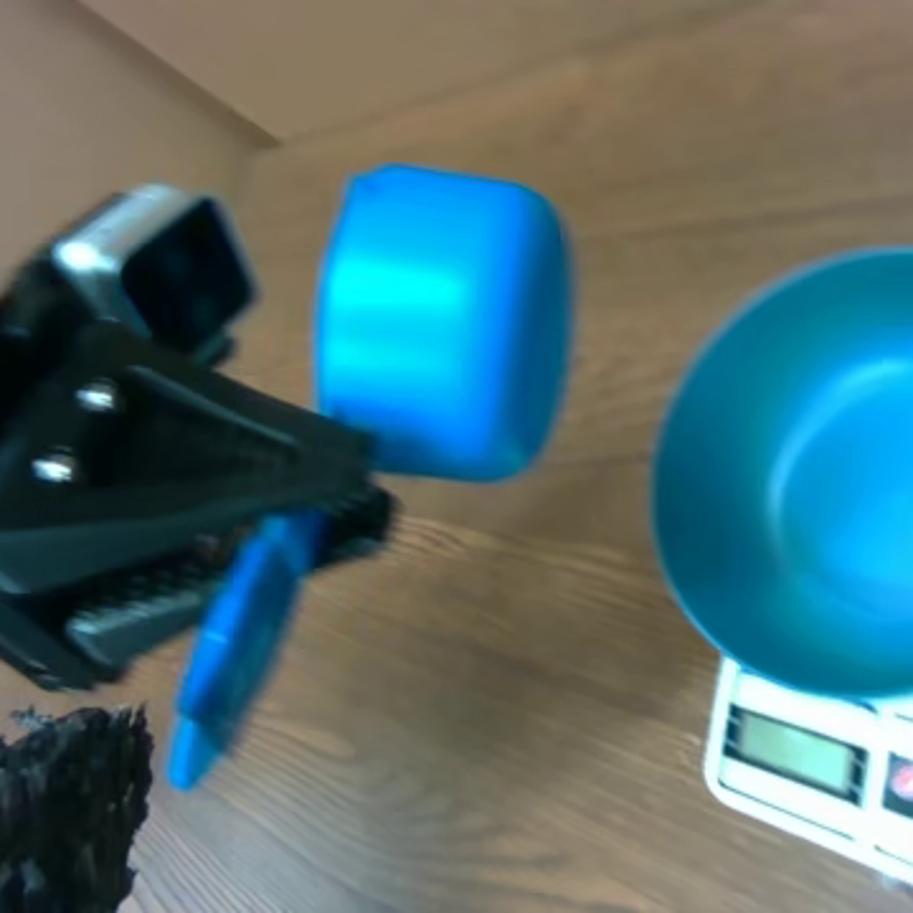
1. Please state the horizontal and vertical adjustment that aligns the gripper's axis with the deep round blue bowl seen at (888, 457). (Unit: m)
In the gripper's own frame, pointing the fingers straight at the deep round blue bowl seen at (888, 457) calls for a shift of 0.142 m right and 0.076 m down.
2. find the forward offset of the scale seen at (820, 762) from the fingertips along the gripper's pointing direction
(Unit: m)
I'd say 0.195 m.
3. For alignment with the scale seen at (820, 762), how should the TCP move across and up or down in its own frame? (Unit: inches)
The alignment correction needed for the scale seen at (820, 762) in the gripper's own frame is 4.5 in right and 7.7 in down.
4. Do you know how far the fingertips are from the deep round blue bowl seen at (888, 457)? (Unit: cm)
29.5 cm away.
